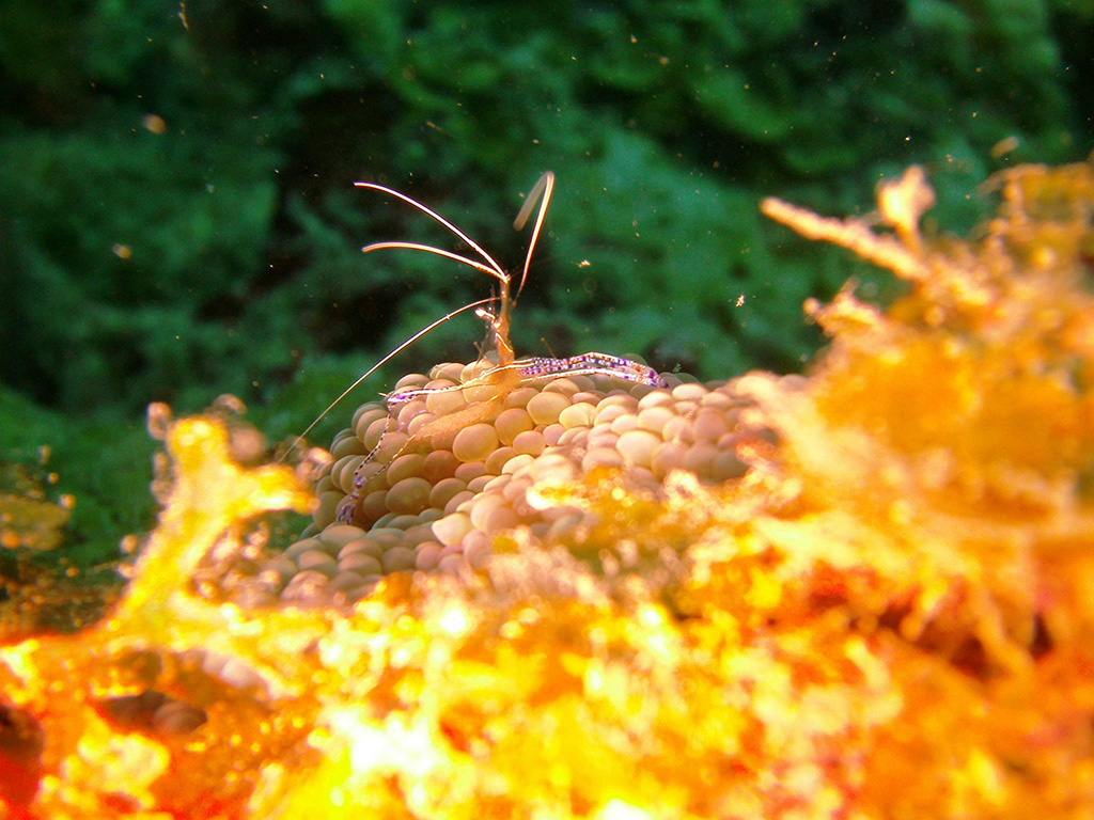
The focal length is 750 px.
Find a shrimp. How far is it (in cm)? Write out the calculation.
Location: (493, 377)
Edge pixels: (348, 521), (551, 174)
Span in the image = √((551 − 348)² + (521 − 174)²) = 402 px
Real span ≈ 5.2 cm
Depth = focal length × real span / span in the image = 750 × 5.2 / 402 = 9.7 cm
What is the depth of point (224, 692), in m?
0.07
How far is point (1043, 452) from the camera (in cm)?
4.5
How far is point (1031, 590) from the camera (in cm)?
4.5
